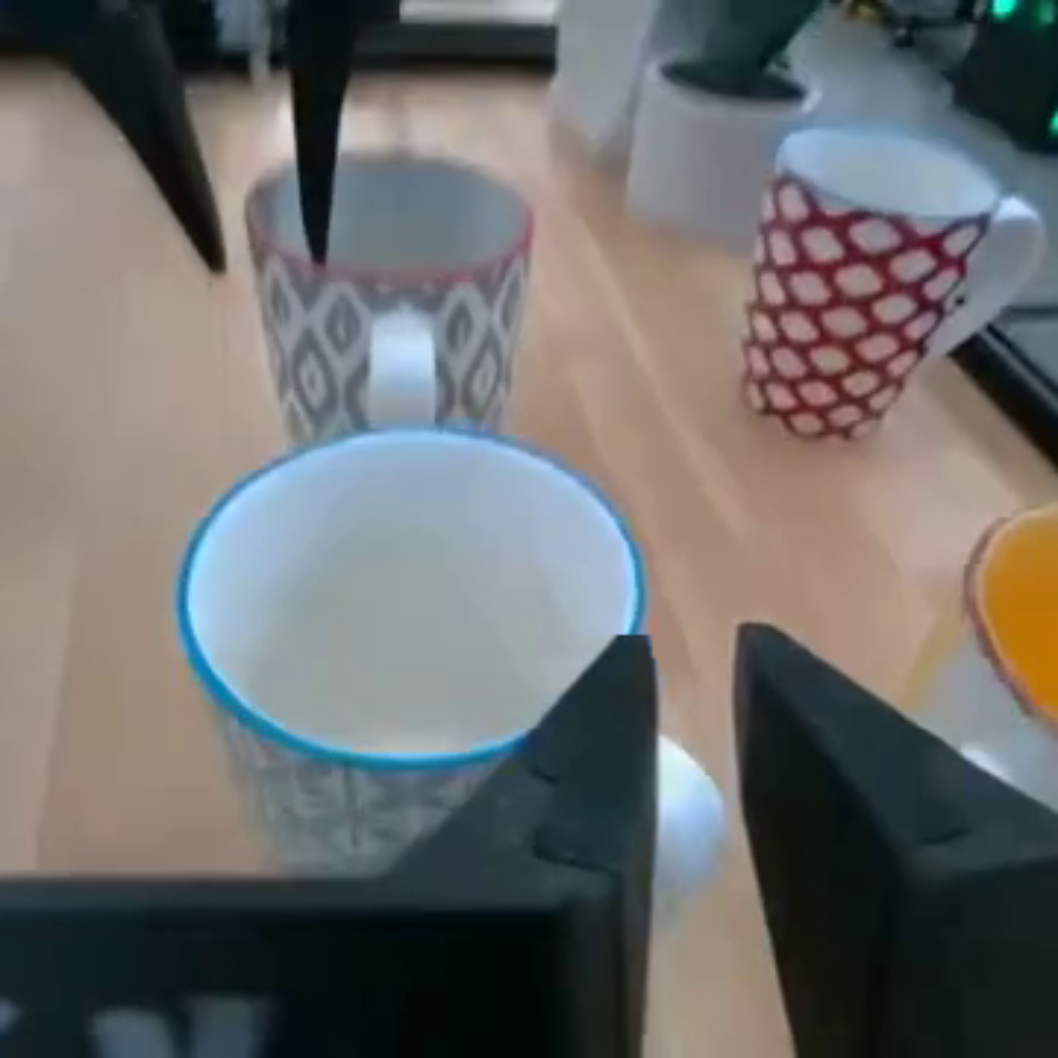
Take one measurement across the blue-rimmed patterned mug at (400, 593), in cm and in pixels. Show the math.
Physical span ≈ 8.5 cm
Edge pixels: (231, 758), (543, 455)
Apparent span = sqrt((543 - 231)^2 + (758 - 455)^2) = 435 px
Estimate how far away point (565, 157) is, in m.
0.584
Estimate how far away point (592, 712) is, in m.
0.082
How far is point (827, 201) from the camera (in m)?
0.330
